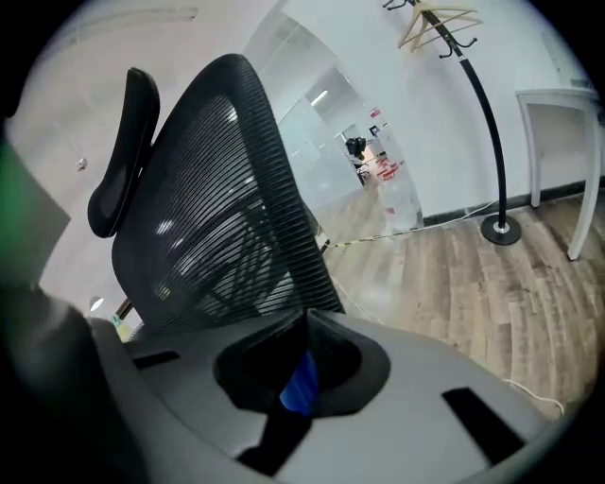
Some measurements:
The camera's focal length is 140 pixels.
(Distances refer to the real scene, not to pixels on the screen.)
The Euclidean distance from point column 400, row 175 to point column 302, row 136 measures 274 cm.
From the camera, point column 374, row 195 is more distant than point column 220, row 216 by 215 cm.
The estimated distance from point column 374, row 195 to point column 431, row 237 is 159 cm.
Looking through the camera, point column 431, row 237 is about 91 cm away.
Of point column 302, row 136 and point column 400, row 175, the one in front from the camera's view is point column 400, row 175.
Point column 224, row 167 lies at roughly 13 cm from the camera.
The estimated depth of point column 305, row 127 from the camera is 265 cm.
